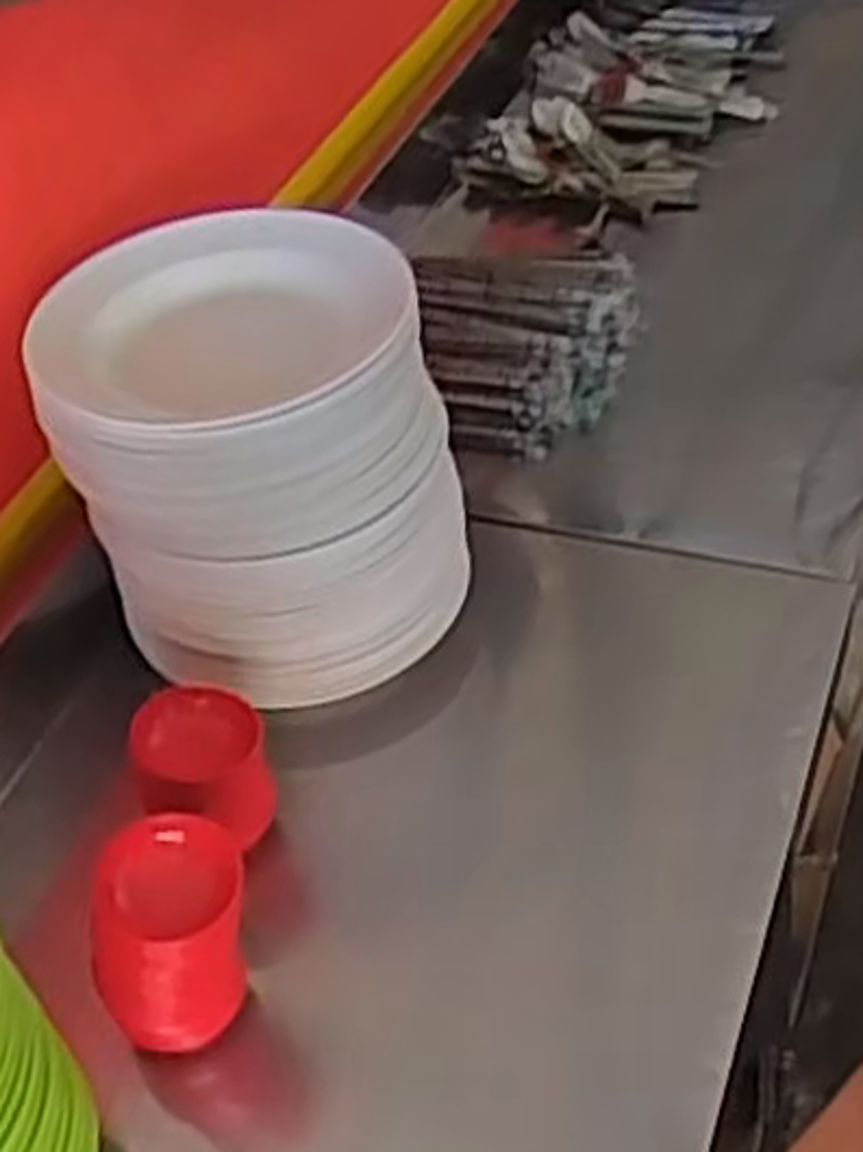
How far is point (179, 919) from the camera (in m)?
0.74
